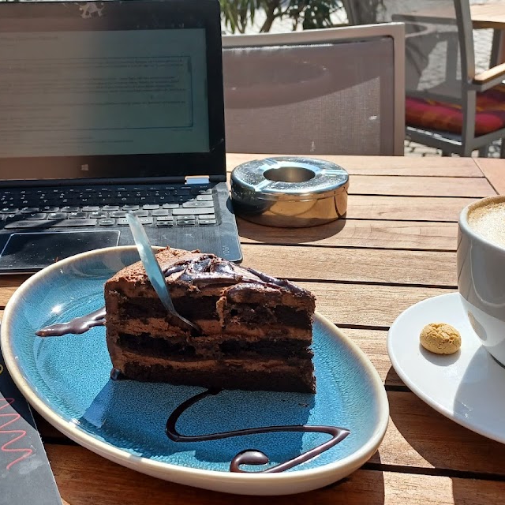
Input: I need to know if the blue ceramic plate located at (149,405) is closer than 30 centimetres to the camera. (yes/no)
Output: No.
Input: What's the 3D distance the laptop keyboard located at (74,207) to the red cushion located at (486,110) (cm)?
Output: 123.2 centimetres.
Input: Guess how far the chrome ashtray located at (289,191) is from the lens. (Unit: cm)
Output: 74.1 centimetres.
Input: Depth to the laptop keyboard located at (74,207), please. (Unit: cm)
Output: 78.4 centimetres.
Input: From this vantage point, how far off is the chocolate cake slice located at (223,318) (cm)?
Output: 52.1 centimetres.
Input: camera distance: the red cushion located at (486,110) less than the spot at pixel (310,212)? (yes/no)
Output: No.
